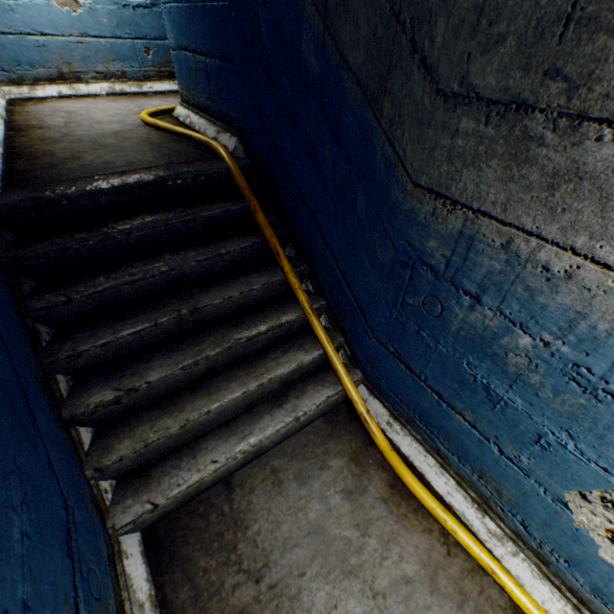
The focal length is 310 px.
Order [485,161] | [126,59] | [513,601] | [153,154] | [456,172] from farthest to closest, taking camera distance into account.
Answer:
1. [126,59]
2. [153,154]
3. [513,601]
4. [456,172]
5. [485,161]

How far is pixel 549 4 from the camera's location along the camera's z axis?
0.80m

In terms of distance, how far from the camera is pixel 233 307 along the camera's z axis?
2137 mm

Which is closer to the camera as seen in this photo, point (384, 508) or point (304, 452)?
point (384, 508)

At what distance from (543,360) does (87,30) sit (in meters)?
5.95

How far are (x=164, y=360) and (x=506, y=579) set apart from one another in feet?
7.10

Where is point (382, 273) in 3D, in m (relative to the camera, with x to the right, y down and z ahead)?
(0.42, -0.18, 1.71)

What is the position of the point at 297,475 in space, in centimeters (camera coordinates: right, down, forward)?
(-6, 106, 193)

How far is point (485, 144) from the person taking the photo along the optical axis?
1.05 metres

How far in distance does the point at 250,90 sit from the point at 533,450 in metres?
2.66

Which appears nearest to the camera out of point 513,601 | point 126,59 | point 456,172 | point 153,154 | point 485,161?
point 485,161

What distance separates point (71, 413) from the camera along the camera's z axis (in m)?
1.60

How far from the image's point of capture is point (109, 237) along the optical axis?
1.91m

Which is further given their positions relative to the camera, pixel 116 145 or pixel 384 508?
pixel 116 145

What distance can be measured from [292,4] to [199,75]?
1.59 metres

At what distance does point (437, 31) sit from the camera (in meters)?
1.04

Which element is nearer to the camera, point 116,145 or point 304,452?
point 304,452

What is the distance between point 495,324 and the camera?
1.26 metres

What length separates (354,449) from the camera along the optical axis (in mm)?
2062

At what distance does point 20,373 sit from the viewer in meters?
1.33

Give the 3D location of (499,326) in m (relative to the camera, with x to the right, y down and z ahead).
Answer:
(0.78, 0.08, 1.25)

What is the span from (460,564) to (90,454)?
204cm

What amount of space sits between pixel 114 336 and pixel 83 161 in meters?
1.54
